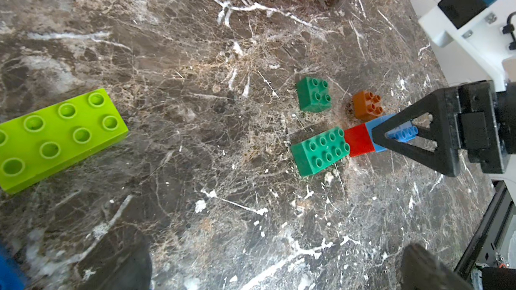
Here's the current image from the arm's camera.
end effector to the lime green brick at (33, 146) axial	5.6 cm.
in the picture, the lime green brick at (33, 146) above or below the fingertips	Above.
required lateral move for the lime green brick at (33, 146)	Left.
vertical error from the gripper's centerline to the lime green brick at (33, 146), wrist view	Up: 0.9 cm.
